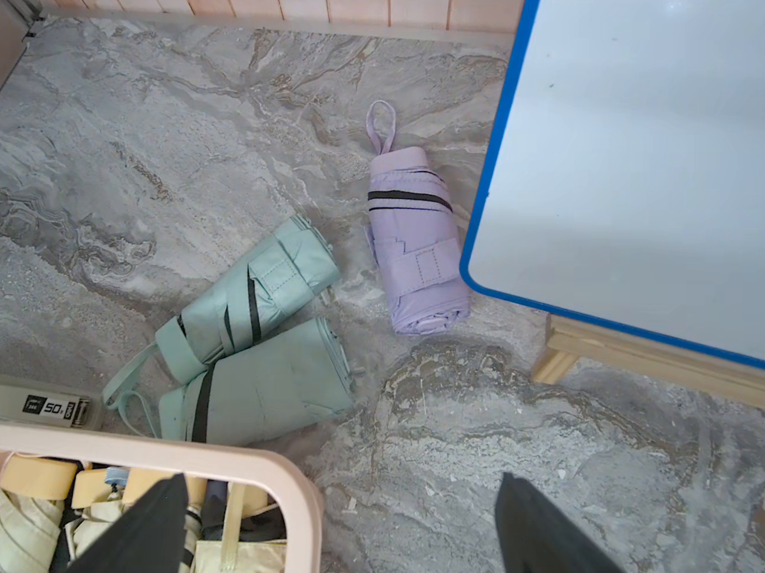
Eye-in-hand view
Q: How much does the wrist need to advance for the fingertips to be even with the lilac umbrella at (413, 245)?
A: 0.239 m
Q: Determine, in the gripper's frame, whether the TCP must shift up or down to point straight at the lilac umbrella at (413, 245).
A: down
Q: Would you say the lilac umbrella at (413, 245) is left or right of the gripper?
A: right
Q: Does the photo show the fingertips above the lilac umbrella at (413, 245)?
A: no
